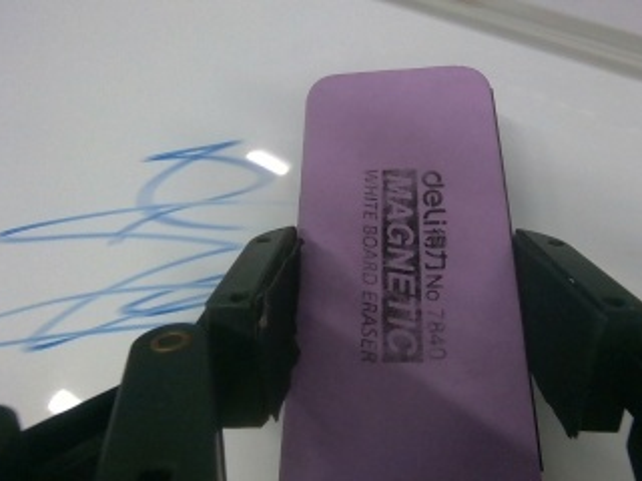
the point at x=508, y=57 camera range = 14.6 cm
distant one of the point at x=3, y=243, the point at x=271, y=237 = The point at x=3, y=243
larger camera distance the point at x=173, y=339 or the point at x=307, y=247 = The point at x=307, y=247
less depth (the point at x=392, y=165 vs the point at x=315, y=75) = The point at x=392, y=165
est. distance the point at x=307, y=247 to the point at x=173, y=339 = 3.4 cm
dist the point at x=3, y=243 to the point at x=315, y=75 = 12.0 cm
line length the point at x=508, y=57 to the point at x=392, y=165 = 8.8 cm
